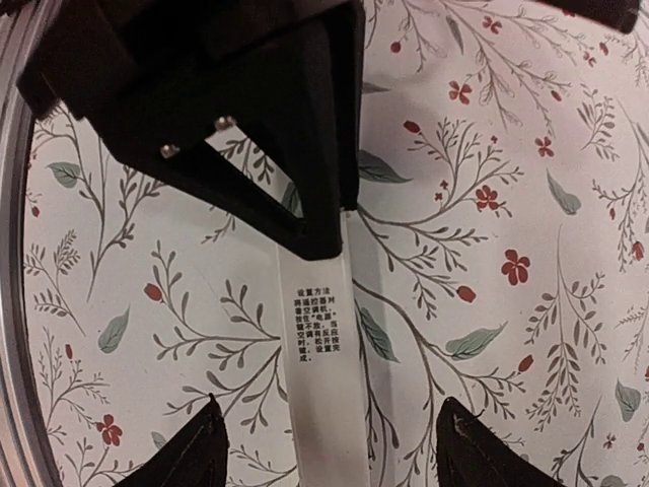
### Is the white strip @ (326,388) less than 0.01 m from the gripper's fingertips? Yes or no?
No.

